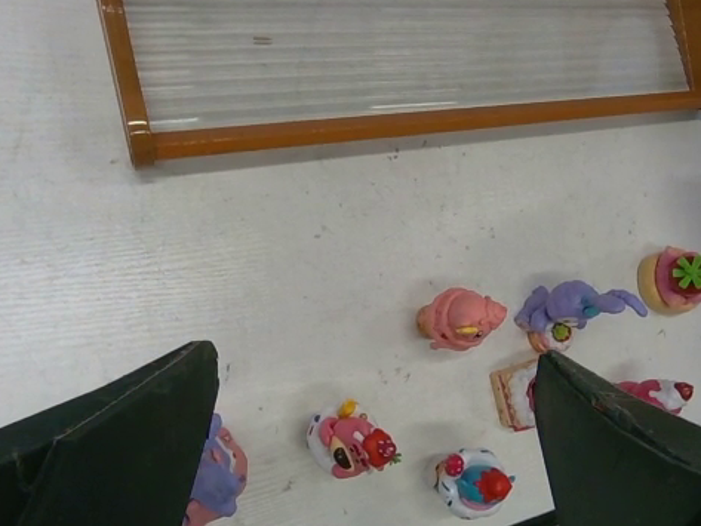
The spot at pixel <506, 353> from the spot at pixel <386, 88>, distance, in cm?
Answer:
20.3 centimeters
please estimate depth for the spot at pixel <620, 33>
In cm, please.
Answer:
49.5 centimeters
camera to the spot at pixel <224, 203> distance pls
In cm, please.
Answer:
35.9 centimeters
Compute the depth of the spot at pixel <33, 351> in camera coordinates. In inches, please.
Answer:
12.3 inches
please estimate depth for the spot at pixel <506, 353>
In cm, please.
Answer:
40.4 centimeters
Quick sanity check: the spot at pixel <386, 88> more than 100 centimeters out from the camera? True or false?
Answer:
false
